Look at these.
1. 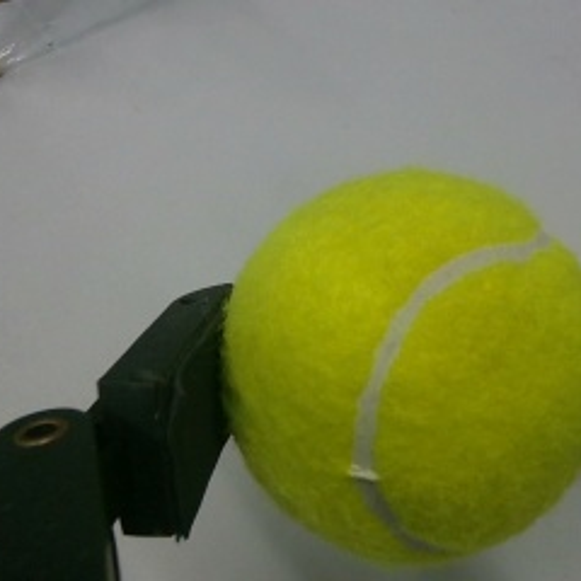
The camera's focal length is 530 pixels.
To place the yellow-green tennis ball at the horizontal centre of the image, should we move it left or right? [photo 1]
Left
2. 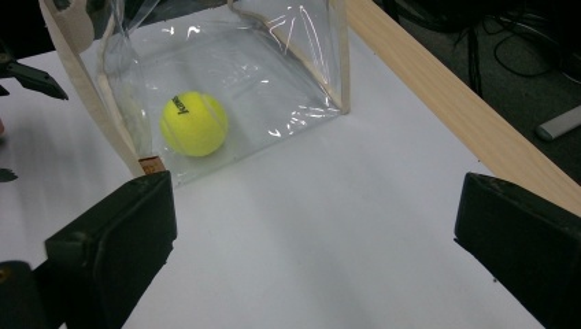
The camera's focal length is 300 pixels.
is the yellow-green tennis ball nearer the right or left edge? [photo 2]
Left
